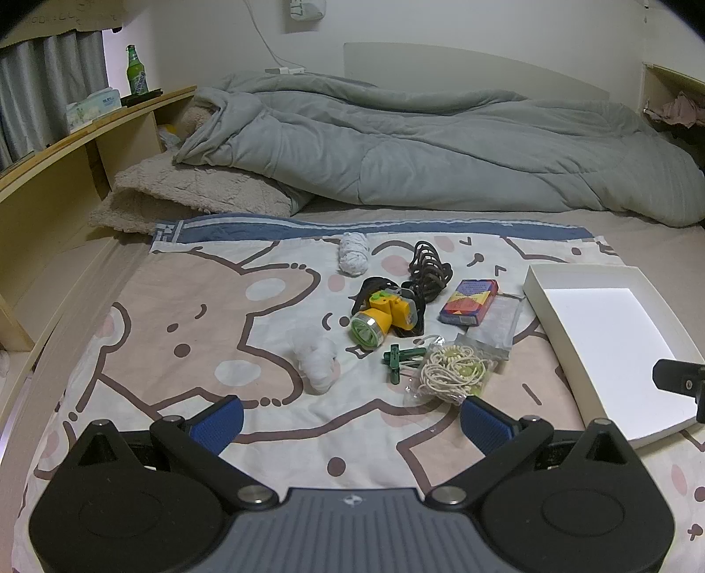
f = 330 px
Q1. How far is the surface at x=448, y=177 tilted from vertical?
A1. roughly 46 degrees

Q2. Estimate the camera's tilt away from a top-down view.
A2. roughly 51 degrees

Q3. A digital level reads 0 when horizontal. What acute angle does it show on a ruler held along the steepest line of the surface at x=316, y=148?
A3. roughly 37 degrees

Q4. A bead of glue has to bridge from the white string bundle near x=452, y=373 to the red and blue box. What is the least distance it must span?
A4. roughly 61 millimetres

